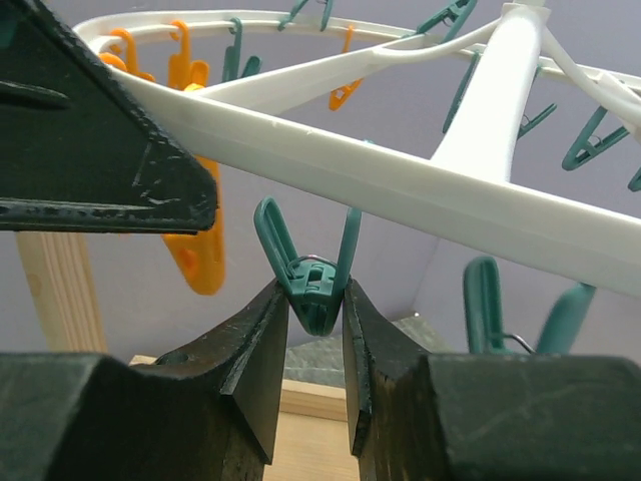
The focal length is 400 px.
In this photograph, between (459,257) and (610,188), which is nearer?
(610,188)

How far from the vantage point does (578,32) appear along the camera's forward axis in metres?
0.454

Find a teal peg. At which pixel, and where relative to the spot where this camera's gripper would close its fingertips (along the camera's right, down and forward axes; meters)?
(315, 286), offset (0.001, -0.003, -0.021)

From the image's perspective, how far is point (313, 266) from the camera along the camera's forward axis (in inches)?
5.28

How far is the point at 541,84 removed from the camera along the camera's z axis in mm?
506

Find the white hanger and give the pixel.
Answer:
(331,165)

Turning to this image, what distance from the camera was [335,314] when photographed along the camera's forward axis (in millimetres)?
128

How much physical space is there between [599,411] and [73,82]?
96mm

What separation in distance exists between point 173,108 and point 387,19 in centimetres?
43.7

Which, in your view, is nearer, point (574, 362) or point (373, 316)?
point (574, 362)

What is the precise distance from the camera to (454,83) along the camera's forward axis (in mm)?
556

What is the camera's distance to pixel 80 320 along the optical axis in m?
0.320

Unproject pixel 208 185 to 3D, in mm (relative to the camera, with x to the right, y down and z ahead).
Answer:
(-27, -12, 89)

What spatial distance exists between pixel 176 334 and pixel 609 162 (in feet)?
1.930

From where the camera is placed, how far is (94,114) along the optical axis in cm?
7.8

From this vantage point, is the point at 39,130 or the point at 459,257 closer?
the point at 39,130

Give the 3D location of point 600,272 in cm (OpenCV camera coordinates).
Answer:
(5.5, 0.7, 7.9)

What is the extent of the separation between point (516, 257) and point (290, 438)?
0.487 metres

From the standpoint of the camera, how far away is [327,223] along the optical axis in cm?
57.1
